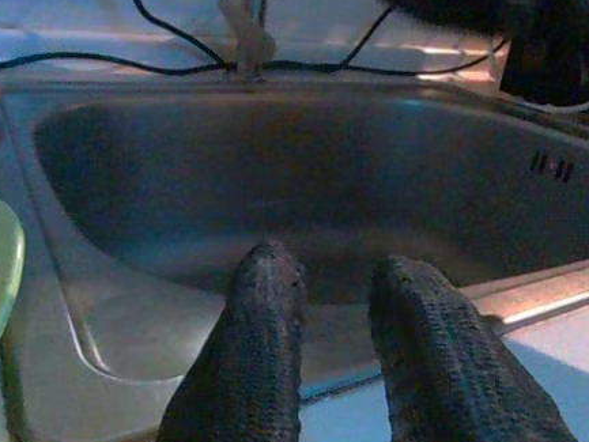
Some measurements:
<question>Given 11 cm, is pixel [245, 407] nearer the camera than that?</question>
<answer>Yes.</answer>
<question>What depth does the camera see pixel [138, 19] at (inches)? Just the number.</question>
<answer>22.0</answer>
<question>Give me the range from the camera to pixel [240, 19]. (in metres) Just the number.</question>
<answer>0.528</answer>
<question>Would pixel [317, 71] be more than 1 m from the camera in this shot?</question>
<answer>No.</answer>
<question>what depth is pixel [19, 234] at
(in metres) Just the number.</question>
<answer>0.196</answer>
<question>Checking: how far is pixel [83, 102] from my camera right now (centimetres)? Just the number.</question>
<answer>45.9</answer>
